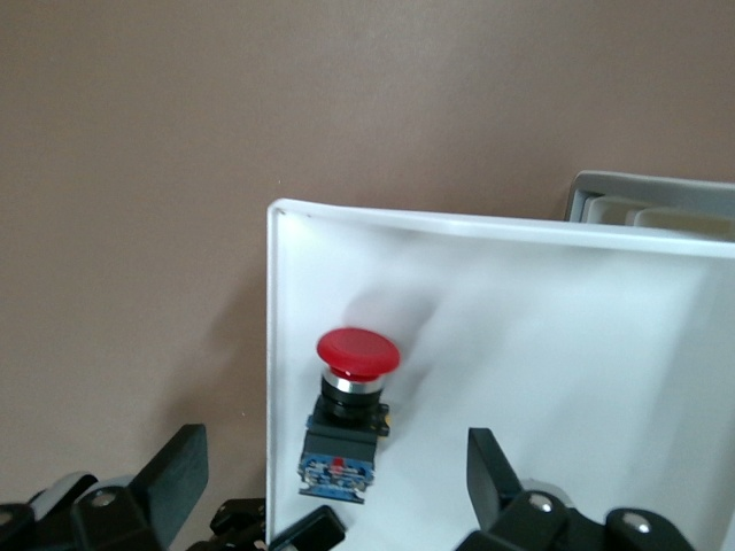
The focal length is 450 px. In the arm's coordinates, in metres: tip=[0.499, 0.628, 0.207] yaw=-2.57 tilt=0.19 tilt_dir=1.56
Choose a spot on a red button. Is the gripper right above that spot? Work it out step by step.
Red button: pixel (358, 355)
Going straight down, the gripper lands at: (356, 377)
Offset right in the image: about 0.002 m
Offset up in the image: about 0.010 m
Image right, in the arm's axes = (cos(yaw), sin(yaw)) = (cos(-2.57), sin(-2.57)) = (-0.841, -0.541)
Image up, in the arm's axes = (-sin(yaw), cos(yaw)) = (0.541, -0.841)
Move = offset right * image right + offset up * image up = 0.002 * (-0.841, -0.541) + 0.010 * (0.541, -0.841) = (0.004, -0.009) m
New position = tip + move = (0.499, 0.628) + (0.004, -0.009) = (0.503, 0.619) m
Distance to move = sqrt(0.004^2 + (-0.009)^2) = 0.010 m
Lined up (within 0.02 m)? 0.010 < 0.02, so yes
